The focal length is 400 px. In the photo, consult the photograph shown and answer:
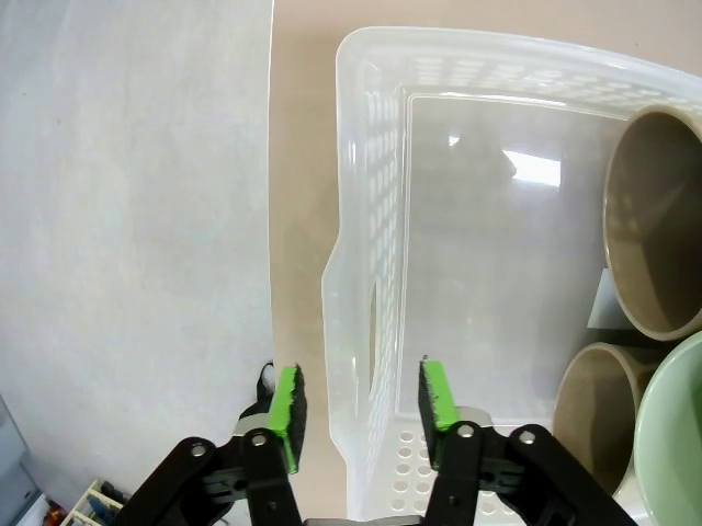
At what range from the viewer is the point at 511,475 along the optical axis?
89 mm

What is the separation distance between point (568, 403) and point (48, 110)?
166.9 centimetres

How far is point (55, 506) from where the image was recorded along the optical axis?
2.55 m

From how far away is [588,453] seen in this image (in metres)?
0.17

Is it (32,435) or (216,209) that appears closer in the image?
(216,209)

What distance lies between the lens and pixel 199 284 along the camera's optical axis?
122.3 centimetres

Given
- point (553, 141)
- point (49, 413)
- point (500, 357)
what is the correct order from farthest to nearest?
point (49, 413), point (500, 357), point (553, 141)

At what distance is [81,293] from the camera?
137.0 centimetres

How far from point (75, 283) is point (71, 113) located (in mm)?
686

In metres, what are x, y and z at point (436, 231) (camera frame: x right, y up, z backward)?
(0.040, 0.017, -0.184)

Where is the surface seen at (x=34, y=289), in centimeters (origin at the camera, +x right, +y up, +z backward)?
(-148.3, -10.0, -144.5)

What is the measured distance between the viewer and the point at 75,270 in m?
1.33

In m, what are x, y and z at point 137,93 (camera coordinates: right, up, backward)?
(-0.652, 0.536, -1.014)

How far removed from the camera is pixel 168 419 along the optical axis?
154.6cm

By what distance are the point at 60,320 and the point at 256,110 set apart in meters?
1.36

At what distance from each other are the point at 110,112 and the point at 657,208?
1378 millimetres

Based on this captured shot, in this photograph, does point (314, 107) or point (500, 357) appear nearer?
point (314, 107)

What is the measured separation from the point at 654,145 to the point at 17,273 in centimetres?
218.1

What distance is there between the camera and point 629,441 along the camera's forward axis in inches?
6.29

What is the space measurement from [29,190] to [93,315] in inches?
23.85

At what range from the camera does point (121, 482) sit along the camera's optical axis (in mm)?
1990

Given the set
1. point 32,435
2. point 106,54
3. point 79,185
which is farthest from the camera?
point 32,435

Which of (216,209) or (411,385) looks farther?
(216,209)
